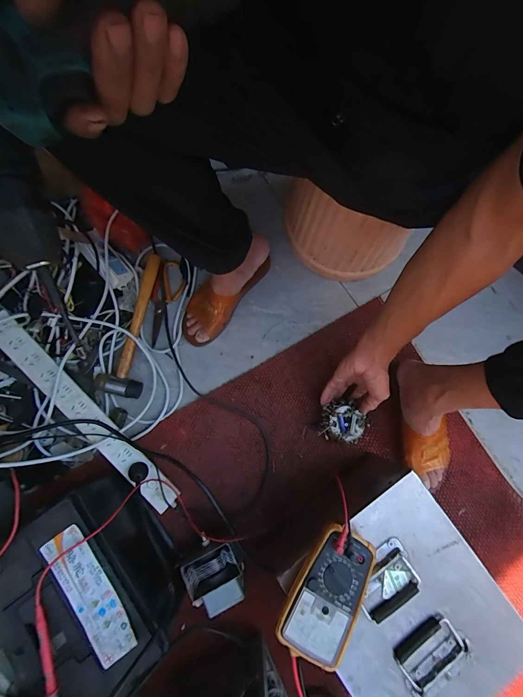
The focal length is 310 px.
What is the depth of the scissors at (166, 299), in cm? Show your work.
Edges: (180, 263), (152, 348)
Physical span parallel to the image plane ≈ 20.8 cm
Span in the image = √((180 - 152)² + (348 - 263)²) = 89 px
Distance = focal length × physical span / span in the image = 310 × 20.8 / 89 = 72.4 cm
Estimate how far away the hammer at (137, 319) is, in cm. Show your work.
Edges: (159, 256), (100, 391)
Physical span parallel to the image plane ≈ 32.9 cm
Span in the image = √((159 - 100)² + (391 - 256)²) = 147 px
Distance = focal length × physical span / span in the image = 310 × 32.9 / 147 = 69.4 cm
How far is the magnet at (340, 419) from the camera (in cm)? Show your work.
Edges: (319, 423), (368, 423)
Physical span parallel to the image plane ≈ 10.1 cm
Span in the image = 368 - 319 = 49 px
Distance = focal length × physical span / span in the image = 310 × 10.1 / 49 = 63.9 cm
